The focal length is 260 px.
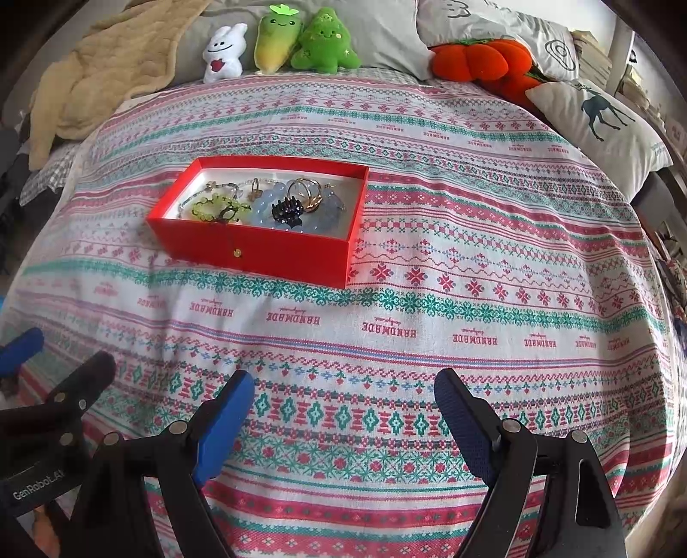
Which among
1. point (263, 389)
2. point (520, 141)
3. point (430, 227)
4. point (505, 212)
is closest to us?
point (263, 389)

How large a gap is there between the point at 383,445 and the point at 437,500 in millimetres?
57

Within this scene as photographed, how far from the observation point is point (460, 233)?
239 mm

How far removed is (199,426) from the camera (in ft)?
0.23

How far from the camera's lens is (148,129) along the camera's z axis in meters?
0.33

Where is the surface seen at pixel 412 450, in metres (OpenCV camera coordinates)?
(0.044, 0.097, 0.149)

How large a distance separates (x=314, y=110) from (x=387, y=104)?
0.390 ft

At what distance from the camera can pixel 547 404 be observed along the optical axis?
161mm

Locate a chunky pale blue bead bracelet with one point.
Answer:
[266,202]

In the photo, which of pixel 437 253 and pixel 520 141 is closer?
pixel 437 253

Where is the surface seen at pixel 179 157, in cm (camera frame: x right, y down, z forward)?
(-23.0, -20.1, 27.5)

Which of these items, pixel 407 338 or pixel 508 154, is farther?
pixel 508 154

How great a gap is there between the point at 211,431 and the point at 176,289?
0.574ft

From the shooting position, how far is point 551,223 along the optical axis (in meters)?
0.26

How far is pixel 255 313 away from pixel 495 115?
18.48 inches

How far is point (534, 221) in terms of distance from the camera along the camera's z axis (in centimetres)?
26.4

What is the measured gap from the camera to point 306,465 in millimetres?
139

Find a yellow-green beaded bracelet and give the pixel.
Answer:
(211, 206)

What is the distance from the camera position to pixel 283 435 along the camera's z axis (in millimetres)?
151
